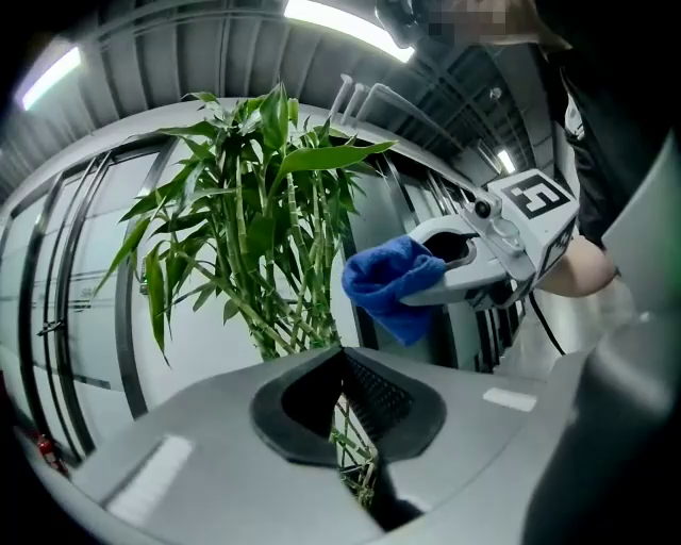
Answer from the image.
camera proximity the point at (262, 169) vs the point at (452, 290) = the point at (452, 290)
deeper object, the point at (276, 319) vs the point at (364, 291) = the point at (276, 319)
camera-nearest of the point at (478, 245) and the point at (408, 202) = the point at (478, 245)
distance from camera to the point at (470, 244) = 5.1 inches
